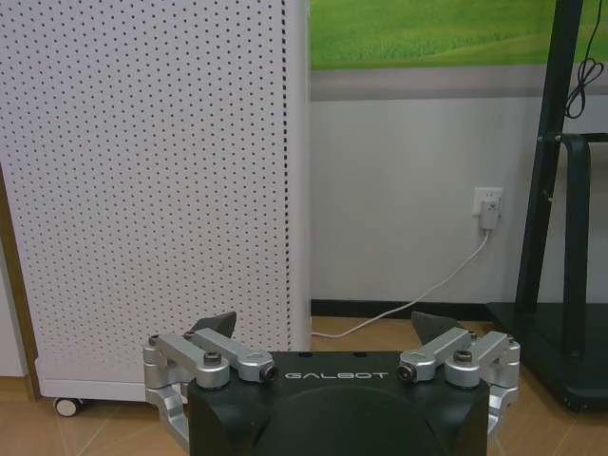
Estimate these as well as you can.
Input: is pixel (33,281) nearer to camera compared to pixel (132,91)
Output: nope
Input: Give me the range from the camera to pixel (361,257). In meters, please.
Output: 1.189
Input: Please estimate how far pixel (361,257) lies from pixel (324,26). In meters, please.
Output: 0.685
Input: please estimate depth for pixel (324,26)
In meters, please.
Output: 1.032
